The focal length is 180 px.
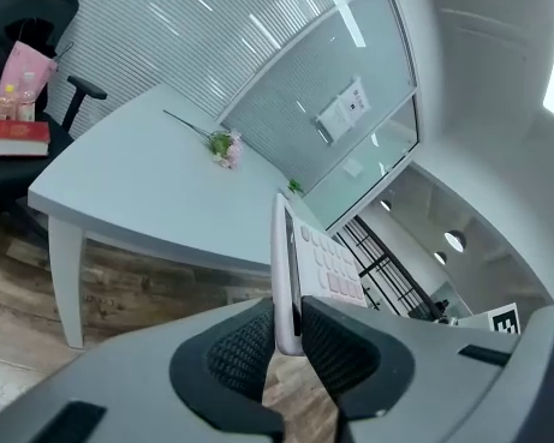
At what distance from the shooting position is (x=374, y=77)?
1157mm

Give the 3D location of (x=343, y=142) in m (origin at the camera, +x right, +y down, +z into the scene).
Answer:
(0.616, -0.743, 1.545)

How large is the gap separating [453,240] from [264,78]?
4.424m

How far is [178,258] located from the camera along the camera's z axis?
0.250 meters

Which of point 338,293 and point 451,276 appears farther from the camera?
point 451,276

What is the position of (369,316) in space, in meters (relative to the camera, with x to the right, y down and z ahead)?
(0.043, 0.046, 0.075)

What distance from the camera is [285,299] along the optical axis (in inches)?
4.23

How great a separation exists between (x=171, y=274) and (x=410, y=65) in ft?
8.645

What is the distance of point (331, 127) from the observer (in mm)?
1382

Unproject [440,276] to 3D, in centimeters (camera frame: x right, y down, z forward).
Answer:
(503.8, 179.9, 434.6)

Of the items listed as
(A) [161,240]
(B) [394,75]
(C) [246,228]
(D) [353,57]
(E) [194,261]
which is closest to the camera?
(A) [161,240]

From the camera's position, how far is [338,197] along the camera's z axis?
2.224 m

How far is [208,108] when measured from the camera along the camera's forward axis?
37.57 inches

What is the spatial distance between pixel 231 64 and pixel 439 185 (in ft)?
9.416

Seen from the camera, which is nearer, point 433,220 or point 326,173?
point 326,173

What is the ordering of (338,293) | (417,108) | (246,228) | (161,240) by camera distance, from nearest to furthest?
1. (338,293)
2. (161,240)
3. (246,228)
4. (417,108)

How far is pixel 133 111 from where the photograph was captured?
0.351 metres

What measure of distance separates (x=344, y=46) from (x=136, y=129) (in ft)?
4.702

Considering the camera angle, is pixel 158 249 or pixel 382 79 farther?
pixel 382 79

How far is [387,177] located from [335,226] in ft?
3.431

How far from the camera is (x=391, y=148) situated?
1994 mm

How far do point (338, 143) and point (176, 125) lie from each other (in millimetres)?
1436

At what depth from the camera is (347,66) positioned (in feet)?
3.399
